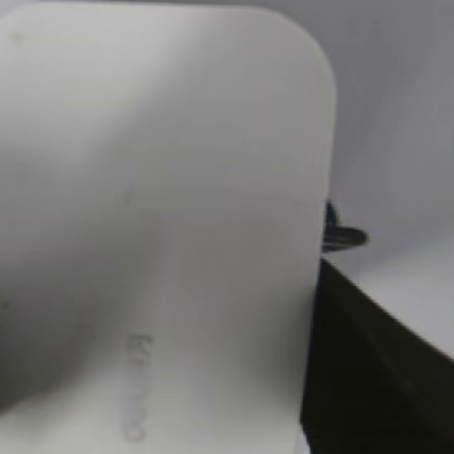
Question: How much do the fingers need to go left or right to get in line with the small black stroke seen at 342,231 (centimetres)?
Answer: Close to 5.5 cm right.

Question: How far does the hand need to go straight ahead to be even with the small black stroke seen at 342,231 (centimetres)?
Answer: Roughly 3.5 cm.

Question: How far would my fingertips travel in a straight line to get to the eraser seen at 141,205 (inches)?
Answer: It measures 1.3 in.

